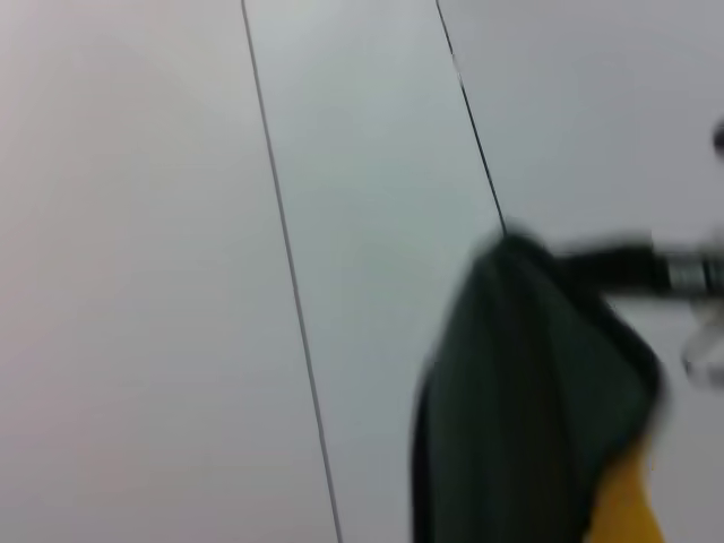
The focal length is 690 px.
Input: What's the depth of pixel (483, 220) in this frame?
1. 1465 millimeters
2. 2297 millimeters
3. 934 millimeters
4. 3603 millimeters
Output: 3
Input: What distance separates pixel (638, 82) from the camera?
1. 3218 millimeters
2. 1657 millimeters
3. 6251 millimeters
4. 853 millimeters
Output: 4
Input: How far away from the viewer does pixel (123, 204) sit?
1. 305 millimeters
2. 598 millimeters
3. 80 millimeters
4. 156 millimeters
Output: 2
Input: Which would the camera see as farther away: pixel (169, 472) or pixel (212, 174)?
1. pixel (212, 174)
2. pixel (169, 472)
Output: 1
